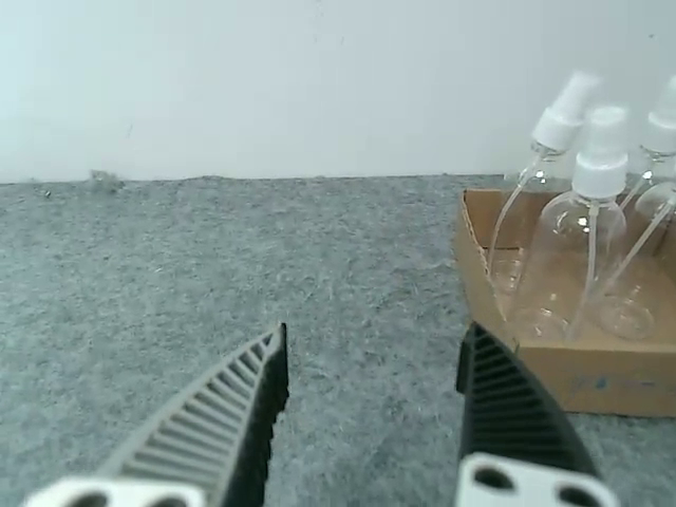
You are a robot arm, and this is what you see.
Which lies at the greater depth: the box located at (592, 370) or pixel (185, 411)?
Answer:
box located at (592, 370)
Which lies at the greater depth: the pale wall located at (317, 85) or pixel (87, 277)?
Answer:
pale wall located at (317, 85)
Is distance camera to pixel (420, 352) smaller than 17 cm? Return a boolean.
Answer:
false
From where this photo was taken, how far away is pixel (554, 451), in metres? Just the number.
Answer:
0.080
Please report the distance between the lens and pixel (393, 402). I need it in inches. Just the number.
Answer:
10.4
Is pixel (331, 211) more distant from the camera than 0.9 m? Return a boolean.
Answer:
false
